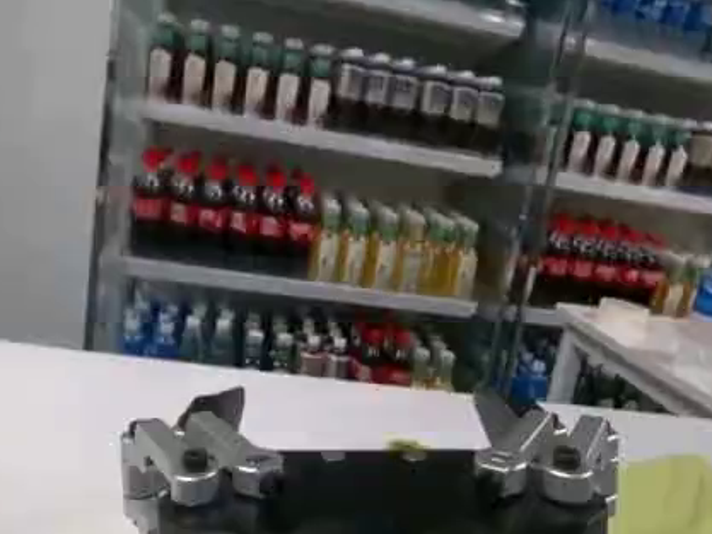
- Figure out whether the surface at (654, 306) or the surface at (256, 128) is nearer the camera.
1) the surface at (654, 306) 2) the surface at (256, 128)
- 2
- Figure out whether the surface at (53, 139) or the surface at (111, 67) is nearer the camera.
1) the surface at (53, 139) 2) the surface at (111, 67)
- 2
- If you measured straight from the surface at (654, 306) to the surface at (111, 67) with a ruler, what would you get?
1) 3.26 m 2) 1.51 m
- 2
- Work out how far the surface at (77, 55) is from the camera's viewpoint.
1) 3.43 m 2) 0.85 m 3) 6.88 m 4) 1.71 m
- 4
